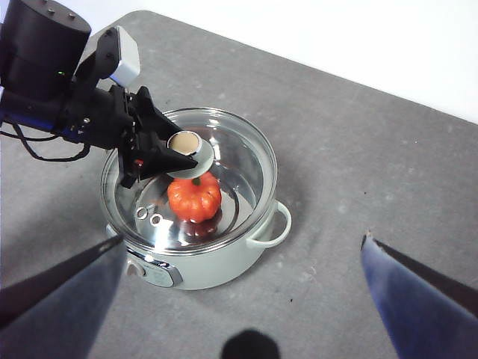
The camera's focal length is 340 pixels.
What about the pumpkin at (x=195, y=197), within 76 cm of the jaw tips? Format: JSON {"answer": true}
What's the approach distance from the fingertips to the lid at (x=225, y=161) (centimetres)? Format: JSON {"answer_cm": 41.5}
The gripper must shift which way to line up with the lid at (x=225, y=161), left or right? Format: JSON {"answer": "left"}
